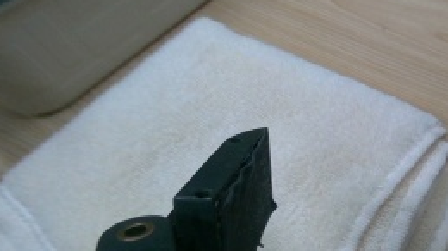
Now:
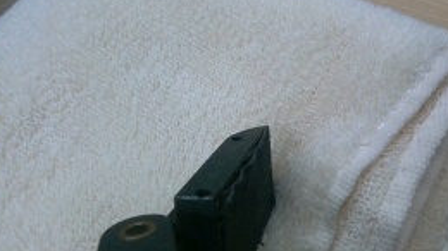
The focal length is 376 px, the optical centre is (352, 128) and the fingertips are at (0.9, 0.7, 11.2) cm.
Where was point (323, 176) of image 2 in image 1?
[352, 208]
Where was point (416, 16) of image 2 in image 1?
[413, 103]
